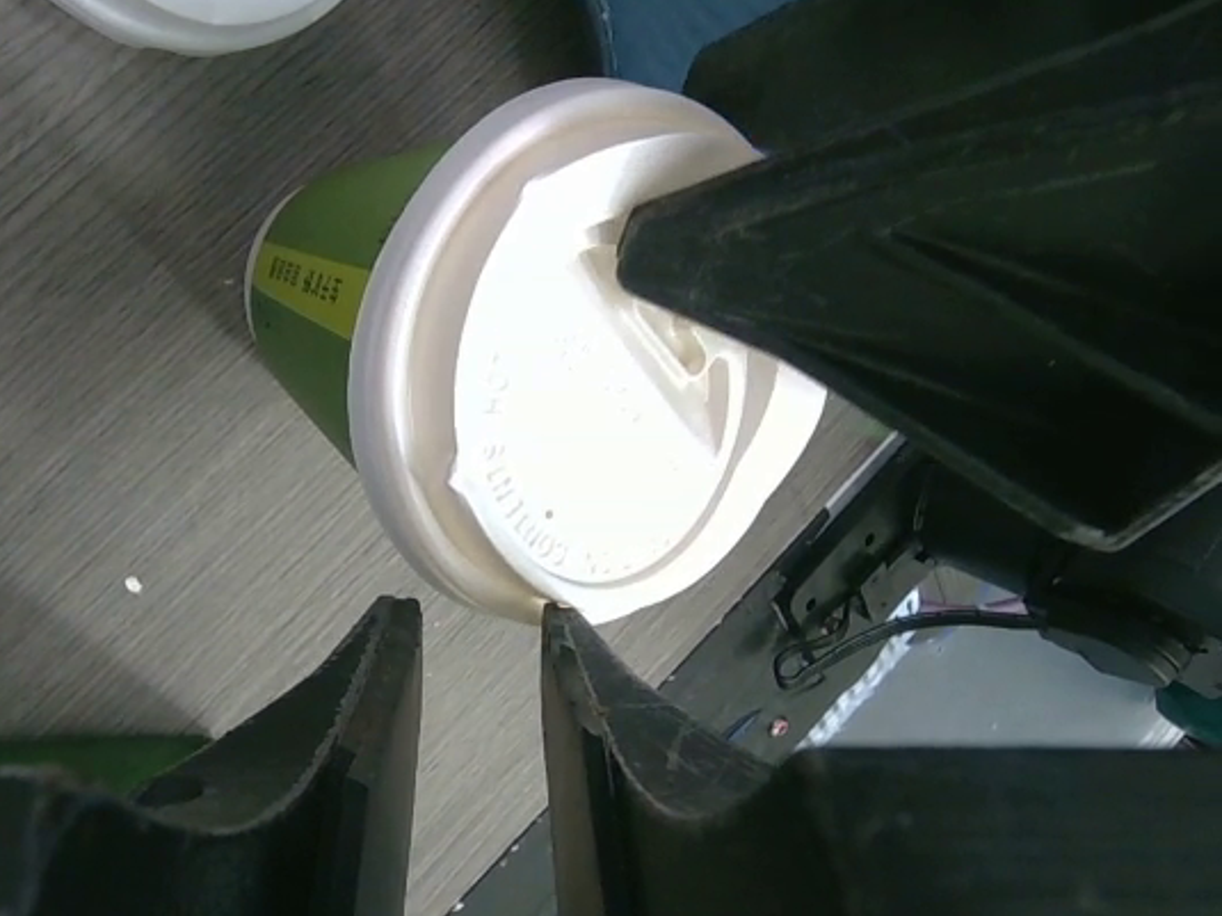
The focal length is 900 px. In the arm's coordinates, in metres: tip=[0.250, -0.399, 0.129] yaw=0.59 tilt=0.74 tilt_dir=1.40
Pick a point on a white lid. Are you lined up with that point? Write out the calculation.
White lid: at (569, 444)
Where the gripper would land if it went straight down: (477, 615)
Gap right in the picture ≈ 0.012 m
Gap up in the picture ≈ 0.029 m
Picture right, in the arm's axes = (cos(yaw), sin(yaw)) = (cos(0.59), sin(0.59)) = (0.831, 0.556)
Picture up, in the arm's axes = (-sin(yaw), cos(yaw)) = (-0.556, 0.831)
Move = gap right × picture right + gap up × picture up = 0.012 × (0.831, 0.556) + 0.029 × (-0.556, 0.831) = (-0.006, 0.031) m
New position = tip + move = (0.250, -0.399) + (-0.006, 0.031) = (0.244, -0.368) m
Length of the move = √((-0.006)² + 0.031²) = 0.032 m
Lined up (within 0.02 m)? 0.032 ≥ 0.02, so no
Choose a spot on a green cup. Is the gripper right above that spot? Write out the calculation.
Green cup: at (316, 250)
Where the gripper would land if it went straight down: (477, 615)
Gap right in the picture ≈ -0.001 m
Gap up in the picture ≈ 0.054 m
Picture right, in the arm's axes = (cos(yaw), sin(yaw)) = (cos(0.59), sin(0.59)) = (0.831, 0.556)
Picture up, in the arm's axes = (-sin(yaw), cos(yaw)) = (-0.556, 0.831)
Move = gap right × picture right + gap up × picture up = -0.001 × (0.831, 0.556) + 0.054 × (-0.556, 0.831) = (-0.031, 0.044) m
New position = tip + move = (0.250, -0.399) + (-0.031, 0.044) = (0.219, -0.355) m
Length of the move = √((-0.031)² + 0.044²) = 0.054 m
Lined up (within 0.02 m)? 0.054 ≥ 0.02, so no
